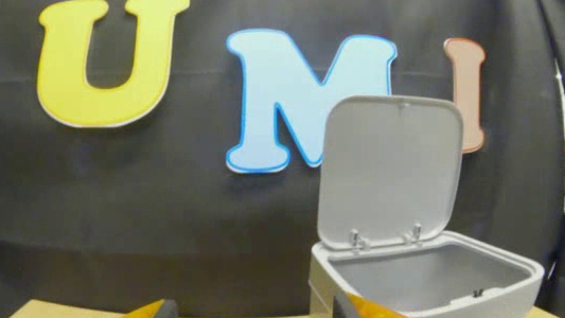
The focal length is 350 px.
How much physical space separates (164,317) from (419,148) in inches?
15.97

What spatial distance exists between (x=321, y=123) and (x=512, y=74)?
26.50 inches

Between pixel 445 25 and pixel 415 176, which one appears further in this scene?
pixel 445 25

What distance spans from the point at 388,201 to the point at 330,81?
371 mm

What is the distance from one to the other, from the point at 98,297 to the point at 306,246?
50.1cm

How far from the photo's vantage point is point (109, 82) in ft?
2.04

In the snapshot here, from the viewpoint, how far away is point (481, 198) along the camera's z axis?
0.83 meters

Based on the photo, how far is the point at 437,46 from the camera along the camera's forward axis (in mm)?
770

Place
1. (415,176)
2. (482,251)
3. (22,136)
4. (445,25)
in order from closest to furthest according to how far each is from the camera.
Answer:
1. (482,251)
2. (415,176)
3. (22,136)
4. (445,25)

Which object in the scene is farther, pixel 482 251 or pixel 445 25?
pixel 445 25

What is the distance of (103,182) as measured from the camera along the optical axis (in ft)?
2.05

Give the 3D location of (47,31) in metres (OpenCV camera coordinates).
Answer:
(-0.515, -0.325, 0.570)

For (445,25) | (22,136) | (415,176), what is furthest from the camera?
(445,25)

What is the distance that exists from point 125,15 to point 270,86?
368mm

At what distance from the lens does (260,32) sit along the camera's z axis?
67.0 centimetres

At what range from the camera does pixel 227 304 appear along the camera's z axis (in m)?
0.70

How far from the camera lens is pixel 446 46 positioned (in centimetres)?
76.8

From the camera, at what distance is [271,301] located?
71.7cm

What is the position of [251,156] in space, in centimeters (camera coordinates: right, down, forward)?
(-6.2, -0.6, 68.5)

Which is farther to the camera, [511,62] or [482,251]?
[511,62]

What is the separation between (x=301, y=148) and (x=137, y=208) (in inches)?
14.55

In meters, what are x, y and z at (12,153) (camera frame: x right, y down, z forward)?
(-0.591, -0.012, 0.574)

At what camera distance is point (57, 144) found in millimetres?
598
